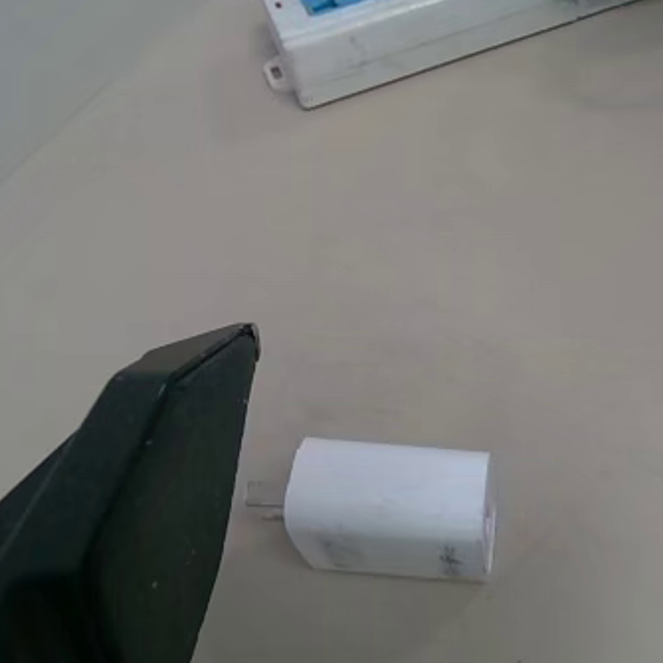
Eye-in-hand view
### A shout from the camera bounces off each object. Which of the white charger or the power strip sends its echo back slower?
the power strip

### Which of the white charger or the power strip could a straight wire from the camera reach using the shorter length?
the white charger

